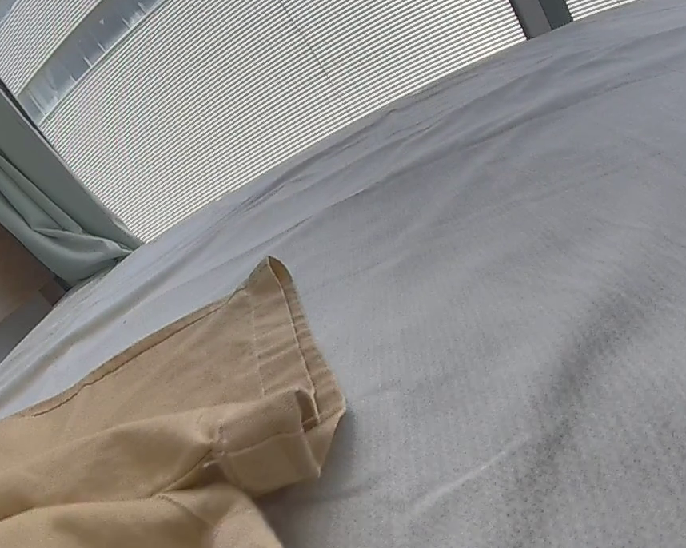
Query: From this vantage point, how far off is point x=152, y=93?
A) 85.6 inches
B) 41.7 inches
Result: B
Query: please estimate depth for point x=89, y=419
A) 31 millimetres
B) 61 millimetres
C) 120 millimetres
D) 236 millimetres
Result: D
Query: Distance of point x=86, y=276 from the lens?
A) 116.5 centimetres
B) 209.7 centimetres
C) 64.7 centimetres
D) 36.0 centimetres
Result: A
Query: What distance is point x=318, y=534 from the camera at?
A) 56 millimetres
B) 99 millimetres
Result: B
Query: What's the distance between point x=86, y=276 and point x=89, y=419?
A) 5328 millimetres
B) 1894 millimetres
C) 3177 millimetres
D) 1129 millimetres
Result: D
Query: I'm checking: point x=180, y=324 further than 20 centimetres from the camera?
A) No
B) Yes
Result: B
